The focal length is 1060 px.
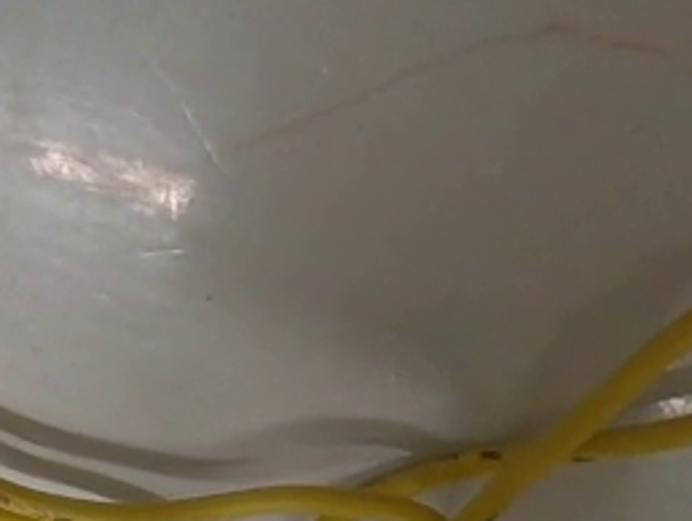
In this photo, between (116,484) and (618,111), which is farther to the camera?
(116,484)

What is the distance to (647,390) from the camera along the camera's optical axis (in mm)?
95

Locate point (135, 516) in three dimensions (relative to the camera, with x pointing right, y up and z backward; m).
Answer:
(-0.022, -0.026, -0.106)

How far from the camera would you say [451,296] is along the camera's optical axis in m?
0.095

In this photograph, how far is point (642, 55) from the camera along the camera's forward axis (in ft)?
0.277

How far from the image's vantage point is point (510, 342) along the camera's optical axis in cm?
9.6

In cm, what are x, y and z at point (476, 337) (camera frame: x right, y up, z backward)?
(1.2, -0.7, -9.6)

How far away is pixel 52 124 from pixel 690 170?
0.054 m

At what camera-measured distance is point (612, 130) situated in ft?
0.286

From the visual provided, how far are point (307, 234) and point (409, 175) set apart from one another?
0.010m

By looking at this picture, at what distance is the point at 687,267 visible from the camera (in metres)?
0.091

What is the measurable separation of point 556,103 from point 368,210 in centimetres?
1.8

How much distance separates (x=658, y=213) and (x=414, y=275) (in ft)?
0.069

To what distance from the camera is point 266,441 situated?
0.339 ft

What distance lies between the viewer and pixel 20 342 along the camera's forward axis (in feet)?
0.335

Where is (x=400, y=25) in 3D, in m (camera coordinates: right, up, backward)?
(0.004, 0.018, -0.086)

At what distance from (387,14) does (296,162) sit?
1.4cm

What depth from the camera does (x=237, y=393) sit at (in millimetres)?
101
